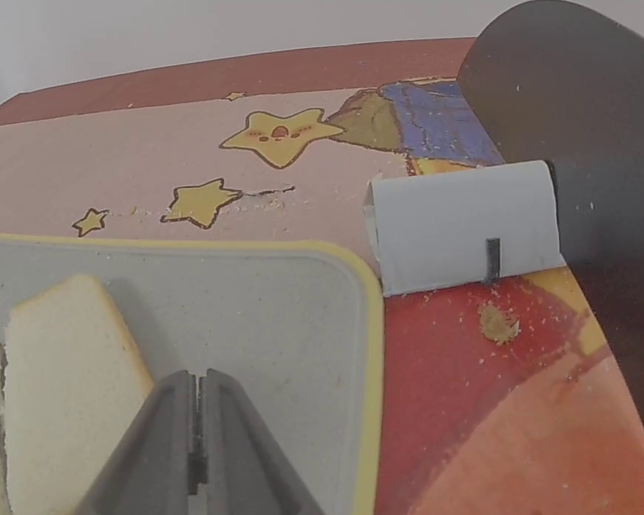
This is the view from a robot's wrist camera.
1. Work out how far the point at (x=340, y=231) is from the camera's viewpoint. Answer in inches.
It's 5.7 in away.
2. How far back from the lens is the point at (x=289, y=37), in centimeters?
I'd say 31.9 cm.
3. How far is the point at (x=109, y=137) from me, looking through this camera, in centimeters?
The camera is 23.9 cm from the point at (x=109, y=137).
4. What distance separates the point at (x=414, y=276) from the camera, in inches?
The camera is 4.6 in from the point at (x=414, y=276).
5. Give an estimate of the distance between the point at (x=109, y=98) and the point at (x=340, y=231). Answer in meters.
They're about 0.305 m apart.
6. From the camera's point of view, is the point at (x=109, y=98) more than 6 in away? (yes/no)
yes
